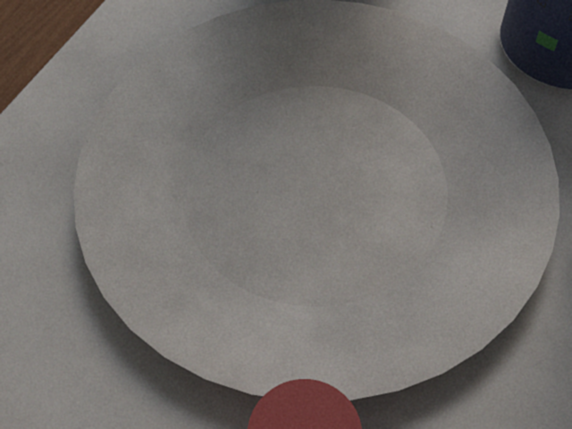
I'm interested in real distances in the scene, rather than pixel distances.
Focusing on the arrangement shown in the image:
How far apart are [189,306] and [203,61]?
5.03 inches

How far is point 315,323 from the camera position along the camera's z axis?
310 millimetres

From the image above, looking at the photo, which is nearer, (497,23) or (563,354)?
(563,354)

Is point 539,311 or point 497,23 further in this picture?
point 497,23

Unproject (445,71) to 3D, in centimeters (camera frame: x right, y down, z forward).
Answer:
(7.5, -6.7, 37.0)

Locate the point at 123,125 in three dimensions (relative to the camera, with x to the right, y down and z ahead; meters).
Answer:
(-0.073, -0.040, 0.355)

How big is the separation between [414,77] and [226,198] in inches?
4.23

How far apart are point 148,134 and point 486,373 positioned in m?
0.178

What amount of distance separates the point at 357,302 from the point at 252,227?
56 mm

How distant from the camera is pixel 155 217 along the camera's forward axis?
1.104 feet

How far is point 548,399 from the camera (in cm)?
30.0

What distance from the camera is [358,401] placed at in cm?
30.1

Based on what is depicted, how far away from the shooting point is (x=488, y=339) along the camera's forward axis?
0.965ft

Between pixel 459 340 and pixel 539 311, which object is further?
pixel 539 311

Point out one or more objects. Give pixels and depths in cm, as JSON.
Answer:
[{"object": "plate", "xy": [316, 198], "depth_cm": 34.5}]

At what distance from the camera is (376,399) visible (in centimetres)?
30.1

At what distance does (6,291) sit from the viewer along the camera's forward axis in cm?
32.9

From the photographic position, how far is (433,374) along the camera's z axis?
0.287 metres
